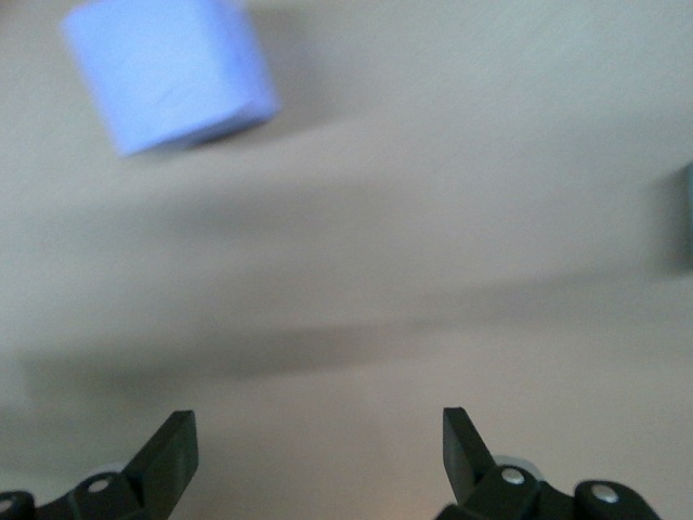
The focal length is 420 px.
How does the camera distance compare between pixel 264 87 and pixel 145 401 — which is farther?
pixel 145 401

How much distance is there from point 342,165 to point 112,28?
0.404ft

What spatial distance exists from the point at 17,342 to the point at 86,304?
65mm

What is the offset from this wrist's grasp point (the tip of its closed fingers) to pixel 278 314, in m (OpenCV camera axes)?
(-0.035, -0.025, 0.107)

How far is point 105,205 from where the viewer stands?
0.258 metres

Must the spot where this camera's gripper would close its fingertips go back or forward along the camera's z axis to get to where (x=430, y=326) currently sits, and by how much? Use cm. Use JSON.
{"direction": "forward", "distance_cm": 10.0}

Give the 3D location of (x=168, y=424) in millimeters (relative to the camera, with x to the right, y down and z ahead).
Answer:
(-58, 53, 135)

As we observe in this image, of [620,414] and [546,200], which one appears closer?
[546,200]

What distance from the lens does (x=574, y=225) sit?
23.8 cm

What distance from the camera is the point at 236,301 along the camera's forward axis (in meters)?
0.271

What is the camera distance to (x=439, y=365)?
0.892 ft

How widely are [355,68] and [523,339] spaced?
0.189 metres

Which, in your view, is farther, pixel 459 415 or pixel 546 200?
pixel 546 200

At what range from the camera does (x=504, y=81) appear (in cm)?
21.9

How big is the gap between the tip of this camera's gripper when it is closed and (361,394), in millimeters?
125

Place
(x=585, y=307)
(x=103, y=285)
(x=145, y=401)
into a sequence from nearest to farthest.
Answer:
(x=585, y=307) < (x=103, y=285) < (x=145, y=401)

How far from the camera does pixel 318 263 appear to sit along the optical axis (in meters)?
0.258

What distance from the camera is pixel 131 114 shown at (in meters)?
0.181

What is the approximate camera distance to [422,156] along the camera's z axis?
23.4cm

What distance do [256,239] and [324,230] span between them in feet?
0.141

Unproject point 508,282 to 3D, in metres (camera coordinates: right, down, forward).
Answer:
(0.096, 0.012, 0.251)

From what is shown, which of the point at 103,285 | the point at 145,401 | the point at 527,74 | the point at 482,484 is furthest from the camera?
the point at 145,401

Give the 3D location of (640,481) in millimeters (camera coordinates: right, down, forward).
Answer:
(197, 148, 280)

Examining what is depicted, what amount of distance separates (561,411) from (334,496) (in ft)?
0.572

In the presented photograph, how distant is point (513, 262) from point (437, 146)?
0.268 ft

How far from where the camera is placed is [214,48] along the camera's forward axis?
6.64 inches

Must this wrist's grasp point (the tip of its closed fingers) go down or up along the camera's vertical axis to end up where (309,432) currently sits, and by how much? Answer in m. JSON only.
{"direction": "down", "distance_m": 0.062}
